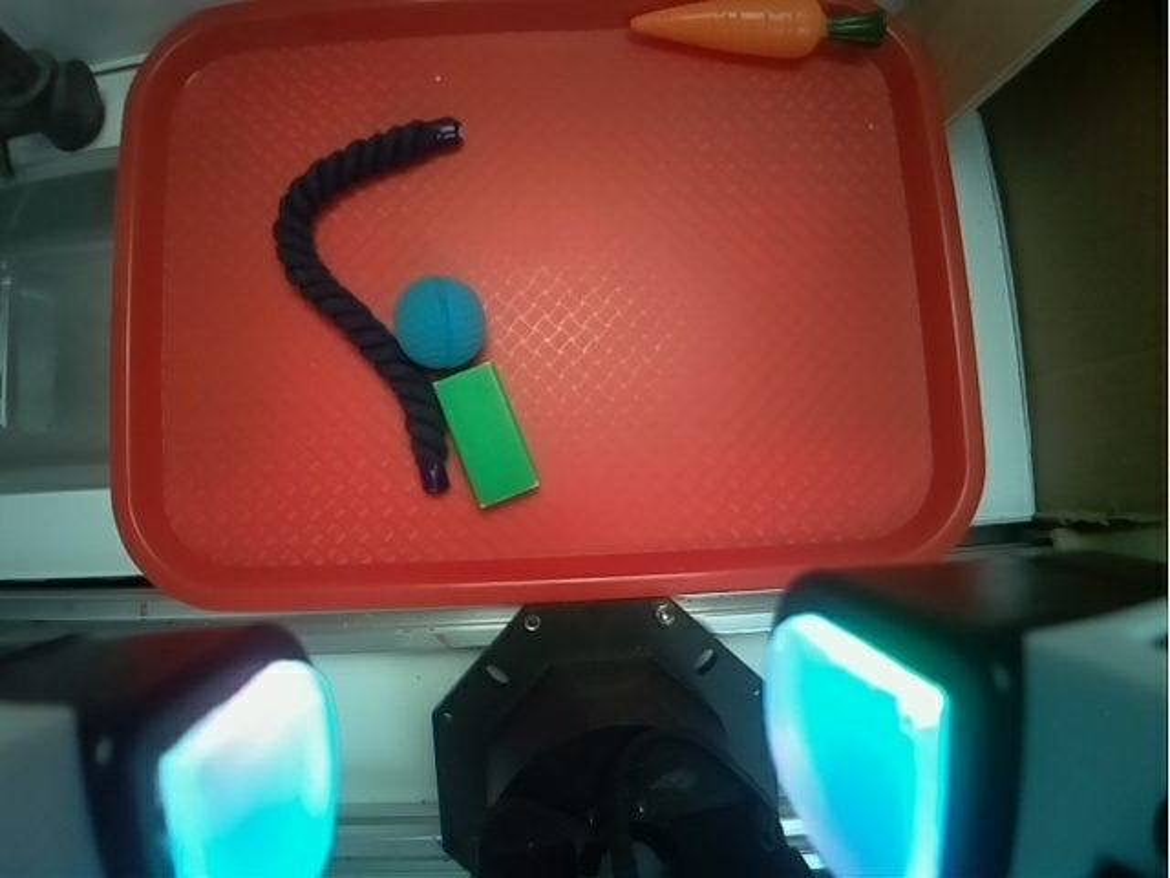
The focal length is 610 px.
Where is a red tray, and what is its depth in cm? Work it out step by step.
Pixel: (704, 242)
Edge pixels: (116, 305), (967, 305)
Size in pixels = 967 - 116 = 851 px
True size ~ 40.4 cm
Distance = focal length * true size / size in pixels = 610 * 40.4 / 851 = 29.0 cm
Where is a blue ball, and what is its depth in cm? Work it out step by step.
Pixel: (436, 311)
Edge pixels: (438, 277), (438, 368)
Size in pixels = 368 - 277 = 91 px
True size ~ 4.0 cm
Distance = focal length * true size / size in pixels = 610 * 4.0 / 91 = 26.8 cm
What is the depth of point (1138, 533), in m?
0.243
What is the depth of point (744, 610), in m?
0.280
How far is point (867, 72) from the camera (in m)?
0.299
